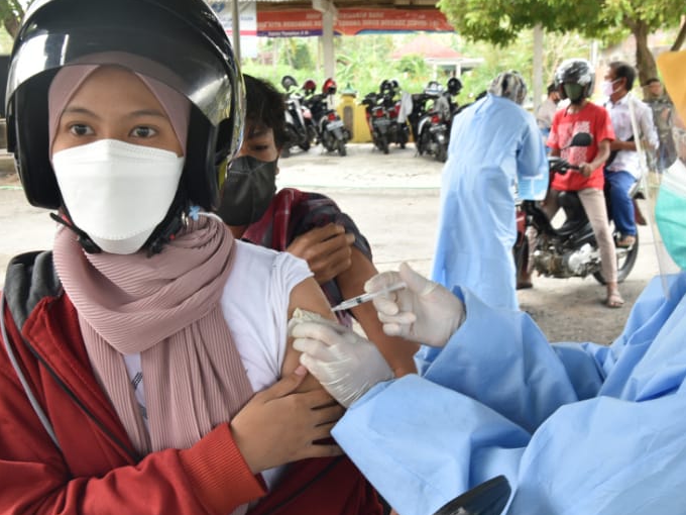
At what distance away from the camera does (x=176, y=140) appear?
1285 millimetres

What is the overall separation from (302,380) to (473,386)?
37 cm

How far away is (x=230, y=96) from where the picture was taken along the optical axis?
1369 mm

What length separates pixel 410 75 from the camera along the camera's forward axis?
107 feet

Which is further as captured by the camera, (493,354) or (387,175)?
(387,175)

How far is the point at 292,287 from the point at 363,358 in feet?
0.54

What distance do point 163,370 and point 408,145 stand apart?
20.4 metres

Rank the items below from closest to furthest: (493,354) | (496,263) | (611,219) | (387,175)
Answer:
(493,354) → (496,263) → (611,219) → (387,175)

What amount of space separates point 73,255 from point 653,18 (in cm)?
1075

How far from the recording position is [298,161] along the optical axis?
18.0m

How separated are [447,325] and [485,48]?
4258 cm

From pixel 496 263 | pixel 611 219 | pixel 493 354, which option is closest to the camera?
pixel 493 354

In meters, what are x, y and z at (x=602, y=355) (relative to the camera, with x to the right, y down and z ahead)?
(0.50, 0.19, 1.68)

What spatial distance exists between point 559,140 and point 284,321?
20.1 feet

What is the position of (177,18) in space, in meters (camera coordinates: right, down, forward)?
(-0.23, -0.33, 1.27)

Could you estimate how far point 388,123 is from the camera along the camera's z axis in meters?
19.4

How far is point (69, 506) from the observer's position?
44.2 inches

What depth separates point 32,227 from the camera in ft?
33.6

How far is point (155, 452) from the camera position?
3.88 feet

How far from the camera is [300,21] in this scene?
2258 cm

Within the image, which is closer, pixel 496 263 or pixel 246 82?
pixel 246 82

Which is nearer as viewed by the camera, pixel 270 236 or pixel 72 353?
pixel 72 353

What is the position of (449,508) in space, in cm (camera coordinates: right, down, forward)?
(10, 23, 81)
